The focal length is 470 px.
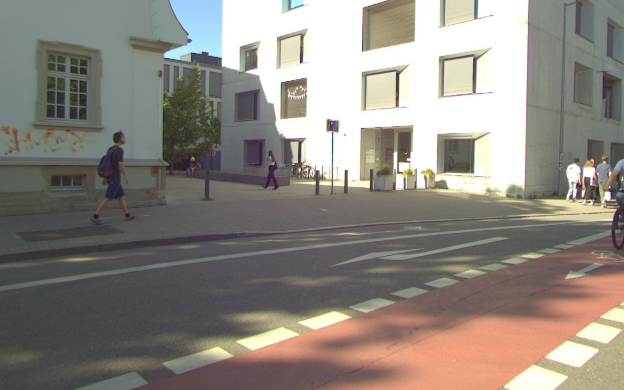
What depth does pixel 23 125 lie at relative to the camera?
1030 centimetres

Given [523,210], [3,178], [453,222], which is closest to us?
[3,178]

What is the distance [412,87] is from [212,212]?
15137 millimetres

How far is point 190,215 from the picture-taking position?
11.1 m

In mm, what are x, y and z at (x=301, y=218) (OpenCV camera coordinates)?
(-256, 551, 11611)

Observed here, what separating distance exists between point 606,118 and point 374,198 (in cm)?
1755

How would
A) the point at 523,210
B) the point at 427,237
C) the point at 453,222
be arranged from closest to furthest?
the point at 427,237 → the point at 453,222 → the point at 523,210

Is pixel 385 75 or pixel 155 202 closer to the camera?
pixel 155 202

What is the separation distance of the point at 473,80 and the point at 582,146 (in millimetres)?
7141

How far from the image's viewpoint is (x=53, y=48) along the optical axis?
10567 millimetres

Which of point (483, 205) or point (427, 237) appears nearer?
point (427, 237)

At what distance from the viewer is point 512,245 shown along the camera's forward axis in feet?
28.5

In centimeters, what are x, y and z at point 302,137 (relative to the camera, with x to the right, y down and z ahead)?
(-60, -359, 2988)

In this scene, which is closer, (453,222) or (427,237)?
(427,237)

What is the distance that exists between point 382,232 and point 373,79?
56.0 ft

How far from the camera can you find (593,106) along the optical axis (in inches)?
965

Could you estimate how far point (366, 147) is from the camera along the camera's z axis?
1040 inches

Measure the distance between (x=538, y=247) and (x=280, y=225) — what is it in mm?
5140

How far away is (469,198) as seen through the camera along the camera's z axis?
18.2 m

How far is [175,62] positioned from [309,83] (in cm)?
3491

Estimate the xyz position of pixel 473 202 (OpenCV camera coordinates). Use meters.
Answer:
(5.78, 0.23, 16.99)

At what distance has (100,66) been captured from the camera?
11283 millimetres

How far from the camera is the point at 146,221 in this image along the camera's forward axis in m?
9.94
